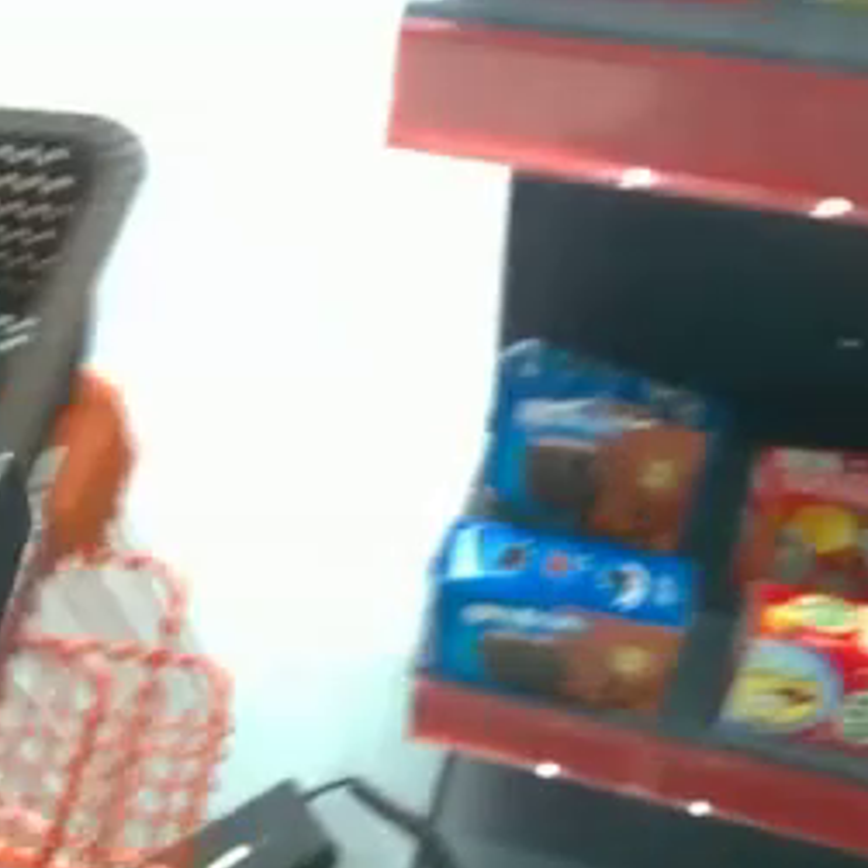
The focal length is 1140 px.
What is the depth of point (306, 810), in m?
1.02
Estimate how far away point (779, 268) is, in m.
0.60
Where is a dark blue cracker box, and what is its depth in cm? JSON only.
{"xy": [561, 610], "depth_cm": 57.3}
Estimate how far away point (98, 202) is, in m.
0.39
